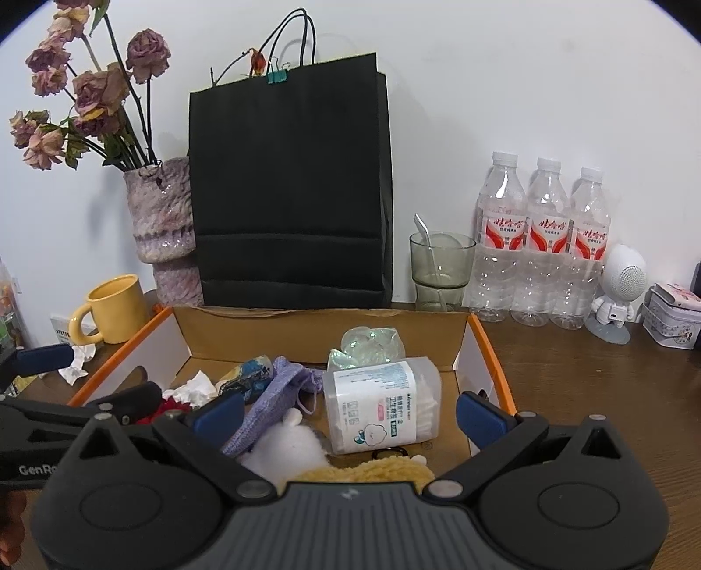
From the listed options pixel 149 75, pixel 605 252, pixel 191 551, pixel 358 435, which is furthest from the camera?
pixel 605 252

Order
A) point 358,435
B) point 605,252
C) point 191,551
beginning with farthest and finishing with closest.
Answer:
point 605,252 → point 358,435 → point 191,551

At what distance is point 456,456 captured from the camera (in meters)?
0.234

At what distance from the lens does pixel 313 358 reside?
33.9 cm

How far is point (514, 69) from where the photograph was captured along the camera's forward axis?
0.958 feet

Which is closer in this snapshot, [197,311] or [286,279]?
[197,311]

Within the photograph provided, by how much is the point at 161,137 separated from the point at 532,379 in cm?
67.6

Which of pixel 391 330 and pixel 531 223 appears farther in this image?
pixel 531 223

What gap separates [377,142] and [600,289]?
370mm

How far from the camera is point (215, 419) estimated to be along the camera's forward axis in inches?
4.07

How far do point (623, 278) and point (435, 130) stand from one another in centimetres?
32.0

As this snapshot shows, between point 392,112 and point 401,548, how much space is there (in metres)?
0.447

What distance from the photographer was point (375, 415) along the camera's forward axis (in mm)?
221

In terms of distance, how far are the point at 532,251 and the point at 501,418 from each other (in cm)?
33.9

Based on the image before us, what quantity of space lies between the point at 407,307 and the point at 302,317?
0.662ft

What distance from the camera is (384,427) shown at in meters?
0.225

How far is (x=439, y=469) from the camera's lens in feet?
0.738

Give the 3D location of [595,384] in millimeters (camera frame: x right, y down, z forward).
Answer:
(277, 78, 288)

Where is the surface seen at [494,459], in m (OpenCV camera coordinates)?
(0.033, 0.033, 0.064)

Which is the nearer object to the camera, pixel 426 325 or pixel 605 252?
pixel 426 325

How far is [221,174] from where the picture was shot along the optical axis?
348mm

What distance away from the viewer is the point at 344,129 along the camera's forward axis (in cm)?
29.1

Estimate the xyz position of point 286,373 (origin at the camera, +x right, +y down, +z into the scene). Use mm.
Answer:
(-47, 41, 227)
